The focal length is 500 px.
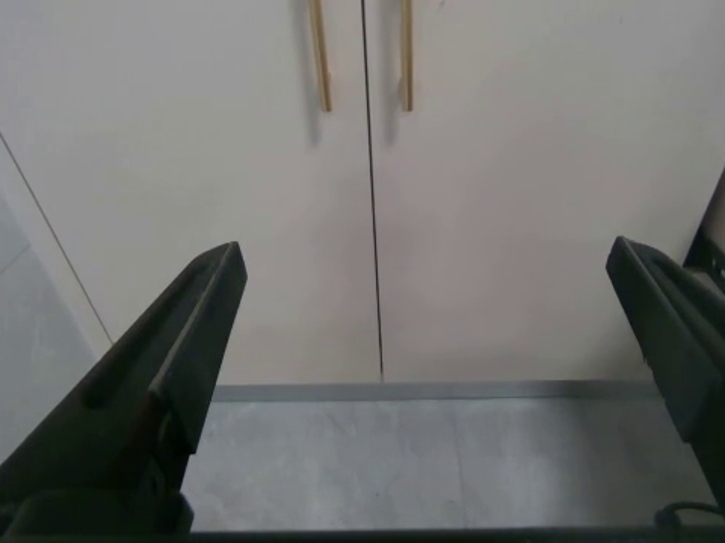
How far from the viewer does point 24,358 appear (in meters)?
0.625

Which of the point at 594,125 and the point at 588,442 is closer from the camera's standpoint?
the point at 594,125

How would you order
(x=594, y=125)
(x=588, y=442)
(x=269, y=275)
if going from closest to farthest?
(x=594, y=125) < (x=269, y=275) < (x=588, y=442)

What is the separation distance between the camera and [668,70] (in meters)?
0.470

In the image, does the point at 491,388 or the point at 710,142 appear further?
the point at 491,388

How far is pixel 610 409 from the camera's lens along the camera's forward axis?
0.841 m

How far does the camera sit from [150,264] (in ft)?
2.139

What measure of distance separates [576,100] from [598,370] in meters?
0.450

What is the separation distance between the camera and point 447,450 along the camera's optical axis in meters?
0.806

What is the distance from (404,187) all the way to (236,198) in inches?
7.77

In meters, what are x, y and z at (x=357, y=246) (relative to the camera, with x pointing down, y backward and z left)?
(-0.031, -0.626, 0.008)

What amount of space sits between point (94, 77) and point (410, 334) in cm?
49.4

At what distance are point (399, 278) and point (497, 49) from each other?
0.304m

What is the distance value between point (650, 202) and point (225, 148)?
1.628 feet

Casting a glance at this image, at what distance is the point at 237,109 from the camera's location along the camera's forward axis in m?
0.520

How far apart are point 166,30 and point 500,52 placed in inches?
12.59

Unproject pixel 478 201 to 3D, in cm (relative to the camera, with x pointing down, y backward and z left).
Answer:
(-8.3, -57.7, -13.6)

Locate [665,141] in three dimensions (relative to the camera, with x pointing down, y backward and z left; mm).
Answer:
(-143, -515, -330)

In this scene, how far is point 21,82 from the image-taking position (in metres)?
0.511

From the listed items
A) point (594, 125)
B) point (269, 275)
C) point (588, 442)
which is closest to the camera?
point (594, 125)

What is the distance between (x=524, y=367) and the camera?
75.8cm

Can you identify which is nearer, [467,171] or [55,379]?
[467,171]

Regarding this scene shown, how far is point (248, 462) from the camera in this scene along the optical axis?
814 millimetres
